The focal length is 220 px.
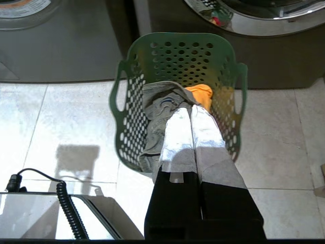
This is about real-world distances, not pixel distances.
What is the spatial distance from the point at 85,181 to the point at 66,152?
0.429 ft

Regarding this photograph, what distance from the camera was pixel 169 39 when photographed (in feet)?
1.961

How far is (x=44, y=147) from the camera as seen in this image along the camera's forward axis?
2.608 feet

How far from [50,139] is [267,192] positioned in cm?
78.6

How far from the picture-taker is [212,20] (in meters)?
0.550

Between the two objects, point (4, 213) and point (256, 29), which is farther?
point (256, 29)

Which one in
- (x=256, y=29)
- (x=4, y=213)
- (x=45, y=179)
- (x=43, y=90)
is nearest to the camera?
(x=4, y=213)

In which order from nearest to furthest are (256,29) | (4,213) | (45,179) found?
(4,213)
(256,29)
(45,179)

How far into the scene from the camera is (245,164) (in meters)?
0.749

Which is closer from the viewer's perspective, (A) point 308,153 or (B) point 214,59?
(B) point 214,59

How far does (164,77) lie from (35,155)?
1.765 feet

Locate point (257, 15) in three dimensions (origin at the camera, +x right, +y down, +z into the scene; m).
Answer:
(0.233, -0.264, 0.520)

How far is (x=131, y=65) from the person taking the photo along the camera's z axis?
0.580 meters

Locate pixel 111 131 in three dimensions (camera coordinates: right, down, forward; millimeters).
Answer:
(-192, 34, 817)

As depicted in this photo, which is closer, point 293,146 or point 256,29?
point 256,29

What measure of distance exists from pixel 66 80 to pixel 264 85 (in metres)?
0.780

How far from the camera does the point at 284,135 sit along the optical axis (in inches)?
30.88

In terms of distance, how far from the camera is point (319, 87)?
2.800 feet

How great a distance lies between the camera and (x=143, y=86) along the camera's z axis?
2.228 ft

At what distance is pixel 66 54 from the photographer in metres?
0.738

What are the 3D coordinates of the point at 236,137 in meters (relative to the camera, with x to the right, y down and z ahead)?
(0.169, 0.036, 0.488)

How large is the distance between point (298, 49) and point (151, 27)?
1.460ft

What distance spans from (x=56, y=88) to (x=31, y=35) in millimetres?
265
